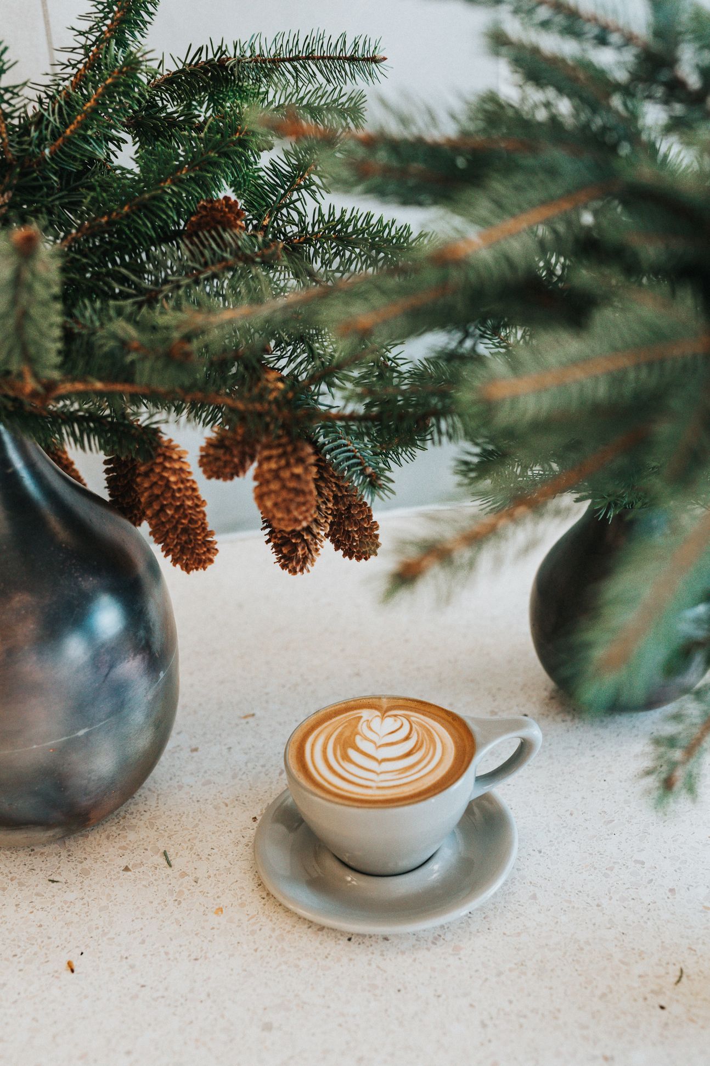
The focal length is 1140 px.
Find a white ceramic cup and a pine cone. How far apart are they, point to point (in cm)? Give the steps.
White ceramic cup: at (410, 820), depth ~ 61.3 cm
Pine cone: at (176, 507), depth ~ 60.3 cm
Difference across the image ~ 20.8 cm
Depth difference = 61.3 - 60.3 = 1.0 cm
Straight-line distance = sqrt(difference across the image**2 + depth difference**2) = sqrt(20.8**2 + 1.0**2) = 20.8 cm
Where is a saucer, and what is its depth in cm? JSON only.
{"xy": [387, 896], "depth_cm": 64.5}
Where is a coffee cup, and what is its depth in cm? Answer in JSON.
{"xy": [395, 775], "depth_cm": 64.1}
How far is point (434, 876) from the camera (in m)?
0.658
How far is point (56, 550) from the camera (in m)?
0.647
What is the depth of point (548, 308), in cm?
53.8
